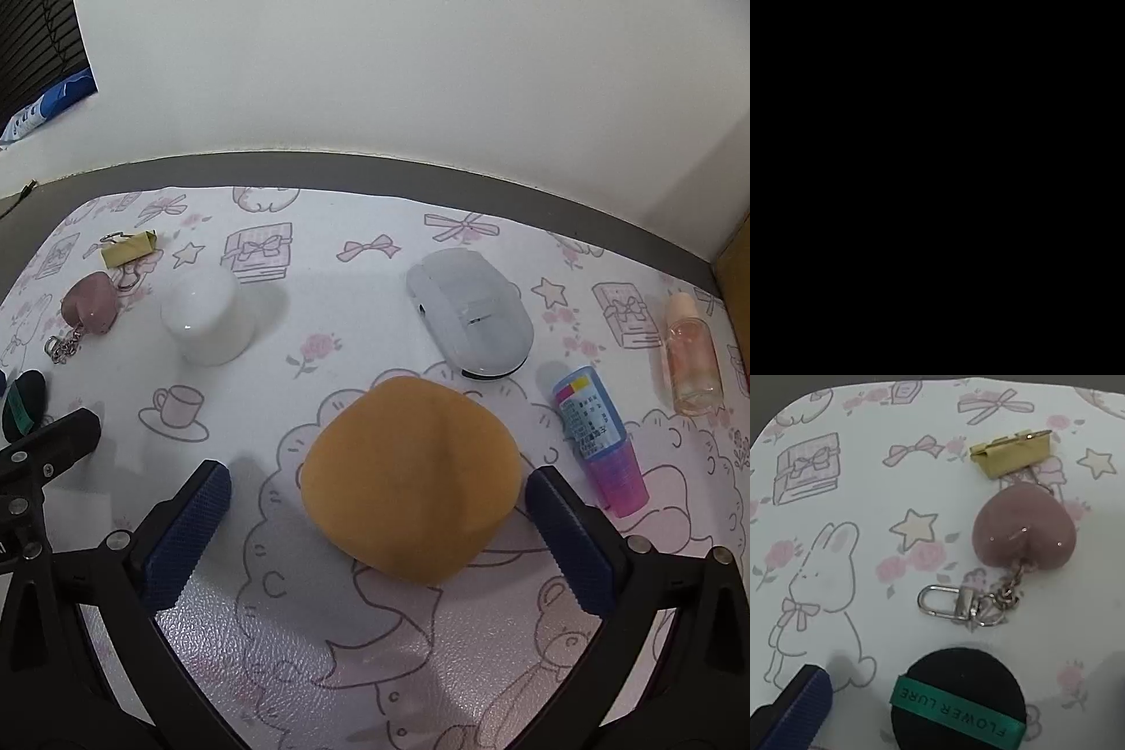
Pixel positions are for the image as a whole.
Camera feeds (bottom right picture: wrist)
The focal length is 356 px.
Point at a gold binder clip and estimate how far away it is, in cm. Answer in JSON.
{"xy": [1013, 451], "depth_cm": 14.1}
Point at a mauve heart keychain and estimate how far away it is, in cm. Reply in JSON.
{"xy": [1023, 531], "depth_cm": 11.5}
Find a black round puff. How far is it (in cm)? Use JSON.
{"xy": [958, 712], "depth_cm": 9.2}
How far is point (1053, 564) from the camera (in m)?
0.12
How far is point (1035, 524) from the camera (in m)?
0.12
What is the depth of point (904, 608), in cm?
12.1
